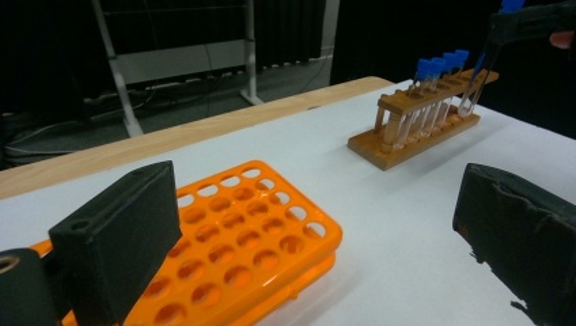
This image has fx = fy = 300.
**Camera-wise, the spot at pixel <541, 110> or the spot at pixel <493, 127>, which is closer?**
The spot at pixel <493, 127>.

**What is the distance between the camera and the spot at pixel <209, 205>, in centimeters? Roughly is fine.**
24 centimetres.

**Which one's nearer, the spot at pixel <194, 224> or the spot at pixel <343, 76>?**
The spot at pixel <194, 224>.

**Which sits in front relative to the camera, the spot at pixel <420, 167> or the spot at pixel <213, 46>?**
The spot at pixel <420, 167>.

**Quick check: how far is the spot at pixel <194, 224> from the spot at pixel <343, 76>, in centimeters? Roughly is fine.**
147 centimetres.

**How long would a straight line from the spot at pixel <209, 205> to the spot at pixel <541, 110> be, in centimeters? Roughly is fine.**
95 centimetres.

